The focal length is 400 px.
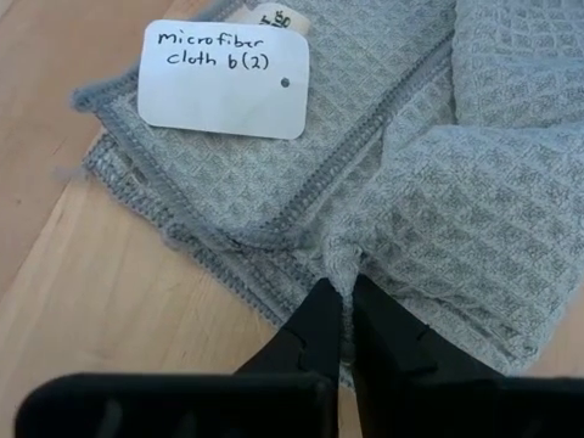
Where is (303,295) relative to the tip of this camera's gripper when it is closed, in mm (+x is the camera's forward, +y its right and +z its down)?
(5, -9, 2)

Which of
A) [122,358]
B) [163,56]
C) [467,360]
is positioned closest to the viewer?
[467,360]

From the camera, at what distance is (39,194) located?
0.11 metres

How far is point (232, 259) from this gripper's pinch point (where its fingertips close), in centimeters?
3.2

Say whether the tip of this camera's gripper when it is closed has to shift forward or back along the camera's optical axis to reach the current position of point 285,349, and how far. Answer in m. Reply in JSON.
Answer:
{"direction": "back", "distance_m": 0.045}

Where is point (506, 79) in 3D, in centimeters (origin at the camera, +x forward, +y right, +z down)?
(12.7, 7.0, -4.6)

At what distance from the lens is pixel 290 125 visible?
5.08 inches

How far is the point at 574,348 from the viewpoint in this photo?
0.12m

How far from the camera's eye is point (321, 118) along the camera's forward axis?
0.13m

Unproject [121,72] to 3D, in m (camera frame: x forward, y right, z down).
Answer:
(0.126, -0.054, -0.047)

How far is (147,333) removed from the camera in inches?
4.19

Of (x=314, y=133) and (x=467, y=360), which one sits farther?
(x=314, y=133)

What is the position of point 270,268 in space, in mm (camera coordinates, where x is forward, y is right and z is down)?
(116, -6, 15)

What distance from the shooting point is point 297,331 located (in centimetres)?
7.1

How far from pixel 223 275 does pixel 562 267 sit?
92mm

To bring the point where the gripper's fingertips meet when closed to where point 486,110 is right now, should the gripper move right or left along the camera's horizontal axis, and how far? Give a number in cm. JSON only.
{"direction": "right", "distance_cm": 5.1}

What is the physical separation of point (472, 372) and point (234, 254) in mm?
74

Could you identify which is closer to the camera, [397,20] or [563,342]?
[563,342]

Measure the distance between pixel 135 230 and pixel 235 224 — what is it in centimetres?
2.8

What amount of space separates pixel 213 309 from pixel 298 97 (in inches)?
2.85

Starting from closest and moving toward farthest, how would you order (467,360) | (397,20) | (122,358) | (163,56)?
1. (467,360)
2. (122,358)
3. (163,56)
4. (397,20)

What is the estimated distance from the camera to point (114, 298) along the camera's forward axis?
10.8cm

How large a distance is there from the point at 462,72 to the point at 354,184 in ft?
0.18

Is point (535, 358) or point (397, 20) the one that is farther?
point (397, 20)

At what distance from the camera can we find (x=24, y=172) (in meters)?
0.11

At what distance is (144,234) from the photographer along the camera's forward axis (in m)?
0.11

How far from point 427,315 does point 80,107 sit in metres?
0.12
